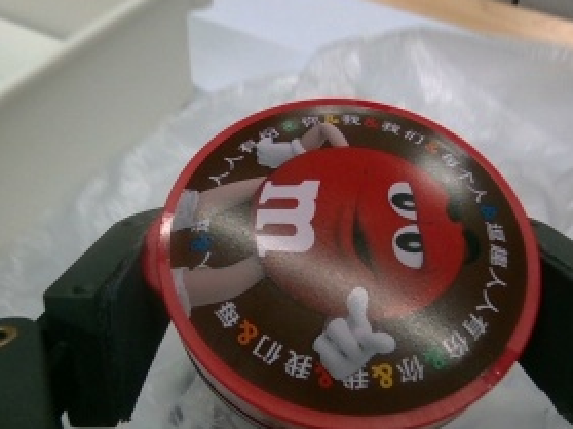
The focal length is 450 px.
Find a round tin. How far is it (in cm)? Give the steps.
Location: (341, 271)
Endpoints: (247, 118), (449, 420)
Size in pixels = sqrt((449 - 247)**2 + (420 - 118)**2) = 363 px
Physical size ~ 6.5 cm
Distance from the camera = focal length * physical size / size in pixels = 450 * 6.5 / 363 = 8.1 cm
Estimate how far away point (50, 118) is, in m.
0.18
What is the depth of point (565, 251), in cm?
8.2
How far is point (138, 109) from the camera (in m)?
0.23
